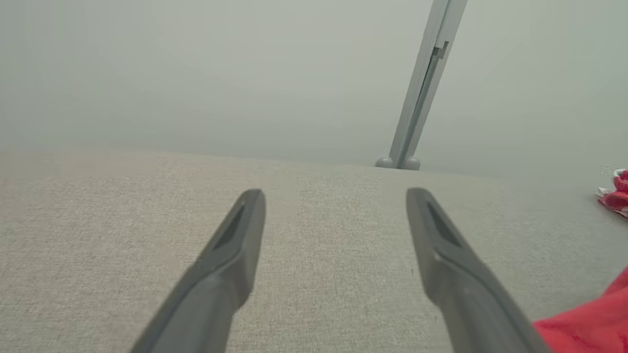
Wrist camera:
Input: Say whether the surface at (82, 233) is located less than 0.4 meters from the camera that shot this. (Y/N)
Output: Y
Input: Give me the range from the camera to the surface at (198, 191). (in metres) Leave out the unit.
Output: 0.375
Input: Estimate the distance that separates the surface at (82, 233) and the surface at (499, 145). (in metres) Leave out the unit.
Output: 0.829
Input: how much farther is the surface at (148, 153) compared to the surface at (23, 230)
(in metres) Leave out the unit.
Output: 0.135
Input: Need depth of the surface at (499, 145) from the camera. (in metres) Leave out the unit.
Output: 0.831
